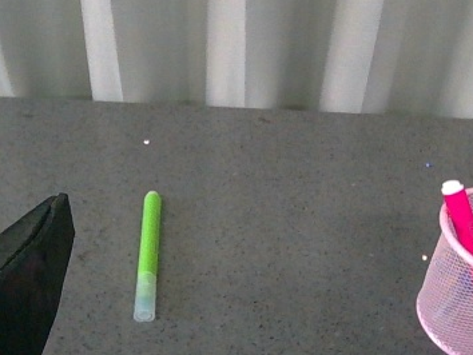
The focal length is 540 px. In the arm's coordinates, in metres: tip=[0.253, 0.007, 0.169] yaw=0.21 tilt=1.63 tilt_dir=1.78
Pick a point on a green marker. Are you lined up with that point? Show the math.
Green marker: at (148, 246)
Where the gripper would land if lowered straight down: below the image
Offset right in the image ≈ -0.073 m
Offset up in the image ≈ 0.272 m
Image right, in the arm's axes = (cos(yaw), sin(yaw)) = (cos(0.21), sin(0.21)) = (0.978, 0.208)
Image up, in the arm's axes = (-sin(yaw), cos(yaw)) = (-0.208, 0.978)
Move = offset right × image right + offset up × image up = -0.073 × (0.978, 0.208) + 0.272 × (-0.208, 0.978) = (-0.128, 0.251) m
New position = tip + move = (0.253, 0.007) + (-0.128, 0.251) = (0.125, 0.258) m
Length of the move = √((-0.128)² + 0.251²) = 0.282 m
Lined up (within 0.02 m)? 0.282 ≥ 0.02, so no
